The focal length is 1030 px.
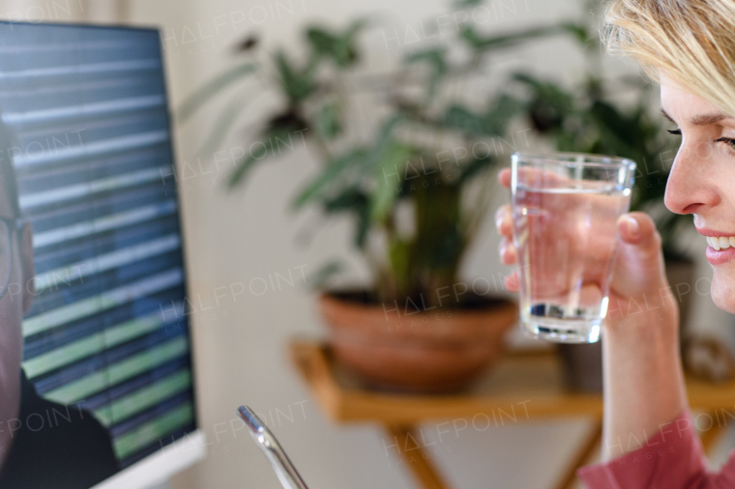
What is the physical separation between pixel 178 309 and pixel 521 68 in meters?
1.30

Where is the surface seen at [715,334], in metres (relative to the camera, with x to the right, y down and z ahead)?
(0.78, 0.20, 2.29)

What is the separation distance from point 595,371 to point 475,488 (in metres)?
0.57

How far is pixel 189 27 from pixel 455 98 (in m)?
0.58

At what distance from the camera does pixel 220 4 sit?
2164 mm

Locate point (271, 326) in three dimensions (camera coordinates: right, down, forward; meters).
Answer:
(-0.21, 0.18, 2.28)

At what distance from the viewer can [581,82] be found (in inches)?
85.3

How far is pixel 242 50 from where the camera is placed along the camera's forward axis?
1827 millimetres

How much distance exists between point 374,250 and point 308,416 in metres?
0.41

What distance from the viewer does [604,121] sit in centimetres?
179

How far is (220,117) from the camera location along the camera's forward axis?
85.6 inches

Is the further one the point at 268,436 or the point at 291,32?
the point at 291,32

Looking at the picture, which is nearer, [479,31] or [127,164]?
[127,164]

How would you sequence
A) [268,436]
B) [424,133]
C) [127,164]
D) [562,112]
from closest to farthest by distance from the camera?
1. [268,436]
2. [127,164]
3. [562,112]
4. [424,133]

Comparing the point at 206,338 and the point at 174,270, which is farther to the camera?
the point at 206,338

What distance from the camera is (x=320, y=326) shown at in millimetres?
2256

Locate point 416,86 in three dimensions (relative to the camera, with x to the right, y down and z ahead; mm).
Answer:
(102, -331, 2148)

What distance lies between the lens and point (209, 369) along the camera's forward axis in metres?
2.28

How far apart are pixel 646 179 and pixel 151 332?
1.05 m

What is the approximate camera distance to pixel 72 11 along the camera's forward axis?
1.84 meters

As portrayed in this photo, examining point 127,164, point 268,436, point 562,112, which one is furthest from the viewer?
point 562,112

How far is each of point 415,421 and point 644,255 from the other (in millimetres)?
829

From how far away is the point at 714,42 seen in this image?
732mm
